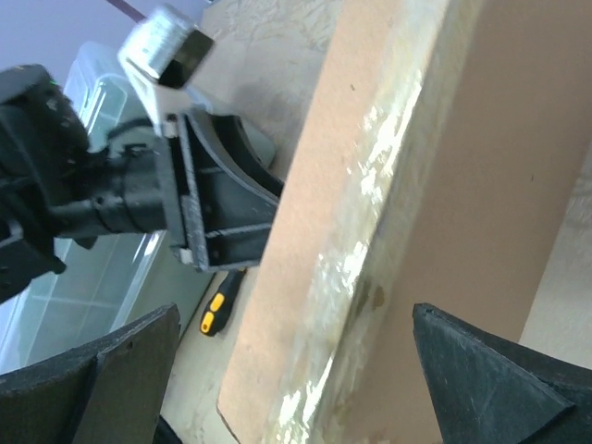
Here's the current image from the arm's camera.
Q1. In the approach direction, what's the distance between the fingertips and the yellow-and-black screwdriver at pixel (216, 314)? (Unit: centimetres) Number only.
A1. 18.0

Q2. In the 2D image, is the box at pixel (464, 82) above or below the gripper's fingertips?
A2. above

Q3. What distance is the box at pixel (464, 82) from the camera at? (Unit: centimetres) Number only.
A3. 14.6

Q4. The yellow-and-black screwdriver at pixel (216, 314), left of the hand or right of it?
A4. left

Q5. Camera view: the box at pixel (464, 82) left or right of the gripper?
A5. right

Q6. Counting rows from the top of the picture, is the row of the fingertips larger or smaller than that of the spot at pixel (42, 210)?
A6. larger

